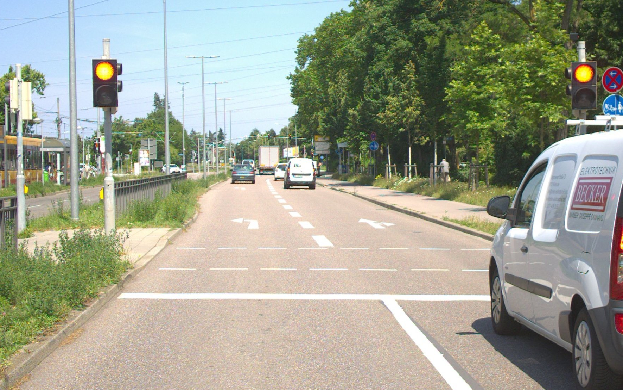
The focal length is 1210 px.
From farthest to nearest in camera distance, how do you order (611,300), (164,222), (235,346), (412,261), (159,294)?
(164,222)
(412,261)
(159,294)
(235,346)
(611,300)

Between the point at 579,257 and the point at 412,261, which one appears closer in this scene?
the point at 579,257

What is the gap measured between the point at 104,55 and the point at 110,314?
24.4 feet

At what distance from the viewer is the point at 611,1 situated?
4962cm

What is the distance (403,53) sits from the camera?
231 ft

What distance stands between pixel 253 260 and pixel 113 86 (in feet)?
11.1

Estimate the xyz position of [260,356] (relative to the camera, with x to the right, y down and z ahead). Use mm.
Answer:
(-402, 1254, 9434)

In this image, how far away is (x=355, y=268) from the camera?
17160 millimetres

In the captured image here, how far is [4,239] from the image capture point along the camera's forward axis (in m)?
14.4

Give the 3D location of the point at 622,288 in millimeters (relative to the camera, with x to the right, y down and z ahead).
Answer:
(1849, 547, 7176)

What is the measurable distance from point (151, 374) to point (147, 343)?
1.48m

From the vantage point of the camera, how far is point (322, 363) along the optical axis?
9.16 m

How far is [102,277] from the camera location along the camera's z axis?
12.0m

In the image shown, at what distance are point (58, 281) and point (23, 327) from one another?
197cm

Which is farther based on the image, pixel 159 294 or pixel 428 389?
pixel 159 294

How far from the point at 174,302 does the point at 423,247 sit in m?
9.03

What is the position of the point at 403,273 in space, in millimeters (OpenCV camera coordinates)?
(1264, 1071, 16610)

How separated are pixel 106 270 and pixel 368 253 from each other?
7886mm

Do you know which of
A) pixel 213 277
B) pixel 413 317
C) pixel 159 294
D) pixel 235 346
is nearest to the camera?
pixel 235 346

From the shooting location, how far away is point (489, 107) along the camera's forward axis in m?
42.5

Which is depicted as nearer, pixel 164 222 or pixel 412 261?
pixel 412 261

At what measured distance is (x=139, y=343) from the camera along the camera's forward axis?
33.2 ft

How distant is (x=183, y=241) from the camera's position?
22.4 metres
